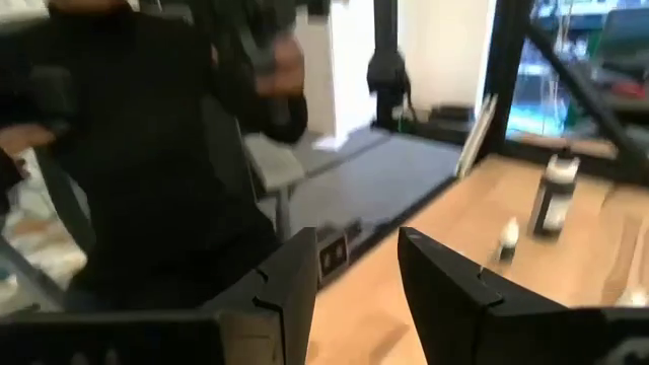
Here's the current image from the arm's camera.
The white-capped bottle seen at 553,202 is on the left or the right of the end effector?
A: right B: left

A

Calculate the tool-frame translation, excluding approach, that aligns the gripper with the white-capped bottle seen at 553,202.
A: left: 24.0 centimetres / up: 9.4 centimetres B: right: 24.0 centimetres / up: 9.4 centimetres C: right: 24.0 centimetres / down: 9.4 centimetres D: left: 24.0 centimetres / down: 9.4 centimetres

C

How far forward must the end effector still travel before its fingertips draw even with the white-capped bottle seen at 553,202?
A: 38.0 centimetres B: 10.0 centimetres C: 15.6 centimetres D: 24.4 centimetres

D

